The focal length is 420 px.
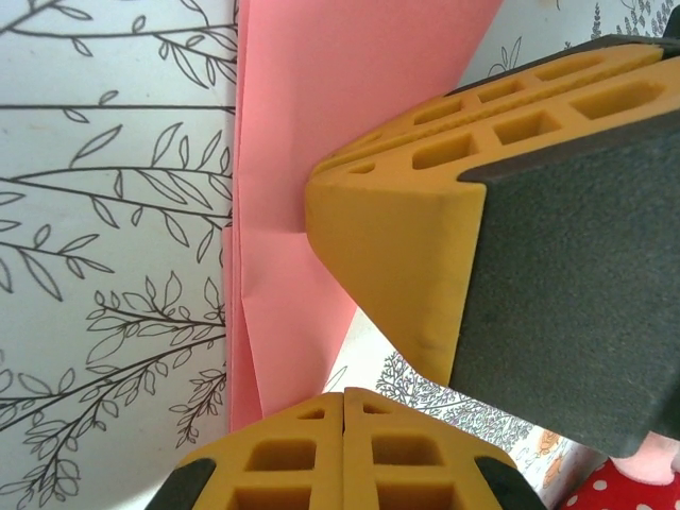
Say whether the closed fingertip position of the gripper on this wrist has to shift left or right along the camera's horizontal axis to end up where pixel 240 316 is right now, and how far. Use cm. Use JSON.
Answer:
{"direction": "left", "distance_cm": 2.1}

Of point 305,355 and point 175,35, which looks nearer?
point 175,35

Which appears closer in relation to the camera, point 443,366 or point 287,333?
point 443,366

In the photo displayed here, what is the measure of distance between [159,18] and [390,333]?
2.44 inches

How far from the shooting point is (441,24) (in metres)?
0.095

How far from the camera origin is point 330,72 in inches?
3.23

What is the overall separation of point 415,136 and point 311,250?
32mm

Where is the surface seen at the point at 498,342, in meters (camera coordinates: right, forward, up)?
(0.024, 0.061, -0.013)

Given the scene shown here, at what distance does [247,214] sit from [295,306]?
2.4 centimetres

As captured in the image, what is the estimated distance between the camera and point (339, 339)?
104 mm

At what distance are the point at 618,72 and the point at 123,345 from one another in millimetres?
96

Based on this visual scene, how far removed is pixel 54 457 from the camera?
7.2 centimetres

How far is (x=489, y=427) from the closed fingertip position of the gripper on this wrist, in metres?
0.106

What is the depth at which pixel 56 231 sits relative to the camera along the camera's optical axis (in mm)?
63

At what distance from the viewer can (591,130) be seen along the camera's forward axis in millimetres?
51

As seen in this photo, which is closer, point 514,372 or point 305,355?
point 514,372

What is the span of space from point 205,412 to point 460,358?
0.055m

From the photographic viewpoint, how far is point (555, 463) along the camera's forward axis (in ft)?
0.779

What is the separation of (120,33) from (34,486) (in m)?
0.076

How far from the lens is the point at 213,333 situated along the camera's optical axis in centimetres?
8.4

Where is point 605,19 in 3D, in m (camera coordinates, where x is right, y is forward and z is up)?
(0.091, 0.140, 0.080)

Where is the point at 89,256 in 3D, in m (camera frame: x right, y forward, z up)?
(-0.039, 0.067, 0.000)

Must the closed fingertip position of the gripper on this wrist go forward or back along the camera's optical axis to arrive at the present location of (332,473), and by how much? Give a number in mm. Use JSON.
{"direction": "back", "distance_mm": 34}

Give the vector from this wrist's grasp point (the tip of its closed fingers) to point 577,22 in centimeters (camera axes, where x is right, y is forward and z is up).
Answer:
(7.4, 3.7, 10.8)

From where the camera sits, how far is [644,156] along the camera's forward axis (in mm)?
44
